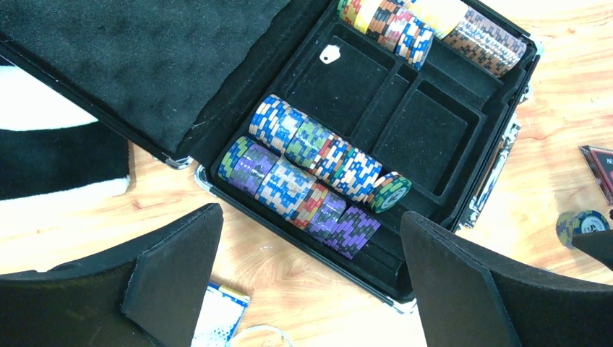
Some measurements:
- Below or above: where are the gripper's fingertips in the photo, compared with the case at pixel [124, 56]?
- Below
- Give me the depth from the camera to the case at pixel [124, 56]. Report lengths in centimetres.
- 18.4 cm
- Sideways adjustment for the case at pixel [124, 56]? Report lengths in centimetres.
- Left 11.3 cm
